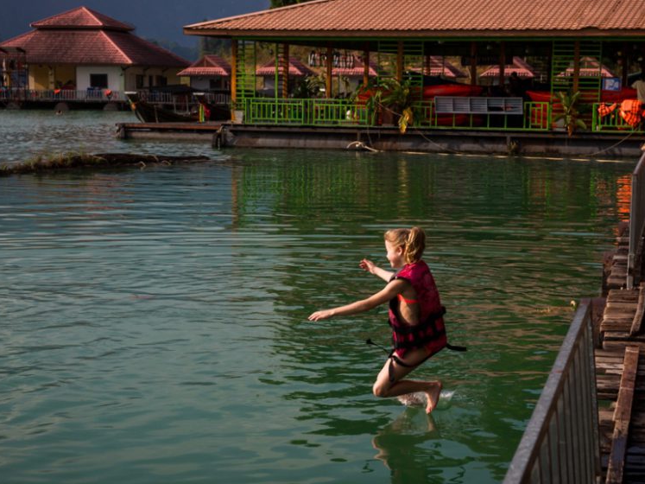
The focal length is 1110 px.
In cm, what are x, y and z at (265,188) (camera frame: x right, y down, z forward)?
(-114, -106, 2224)

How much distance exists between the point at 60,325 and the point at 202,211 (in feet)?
28.4

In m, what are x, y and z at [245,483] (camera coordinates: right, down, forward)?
(-0.43, 1.34, 6.18)

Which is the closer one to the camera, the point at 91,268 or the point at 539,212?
the point at 91,268

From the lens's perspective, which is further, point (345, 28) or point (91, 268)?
point (345, 28)

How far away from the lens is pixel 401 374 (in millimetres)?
6963

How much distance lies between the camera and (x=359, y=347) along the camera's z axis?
917 cm

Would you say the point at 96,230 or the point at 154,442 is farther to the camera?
the point at 96,230

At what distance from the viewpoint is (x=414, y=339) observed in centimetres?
682

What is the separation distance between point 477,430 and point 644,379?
1251 millimetres

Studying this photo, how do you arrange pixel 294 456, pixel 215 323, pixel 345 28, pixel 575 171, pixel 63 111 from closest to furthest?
1. pixel 294 456
2. pixel 215 323
3. pixel 575 171
4. pixel 345 28
5. pixel 63 111

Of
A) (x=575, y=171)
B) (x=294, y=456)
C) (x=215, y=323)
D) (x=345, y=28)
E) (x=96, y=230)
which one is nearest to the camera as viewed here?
(x=294, y=456)

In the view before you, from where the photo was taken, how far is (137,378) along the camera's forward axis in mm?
8176

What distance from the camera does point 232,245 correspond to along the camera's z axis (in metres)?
14.5

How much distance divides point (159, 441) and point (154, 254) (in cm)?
702

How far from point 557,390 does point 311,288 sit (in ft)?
27.3

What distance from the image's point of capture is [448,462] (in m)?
6.45

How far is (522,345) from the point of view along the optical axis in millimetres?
9100

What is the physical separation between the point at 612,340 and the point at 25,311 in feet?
18.6

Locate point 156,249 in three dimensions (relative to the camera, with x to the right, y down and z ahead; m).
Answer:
(-2.10, 0.09, 14.13)

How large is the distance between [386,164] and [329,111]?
6.32 metres

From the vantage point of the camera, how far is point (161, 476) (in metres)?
6.29

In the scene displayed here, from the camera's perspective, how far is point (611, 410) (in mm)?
5470
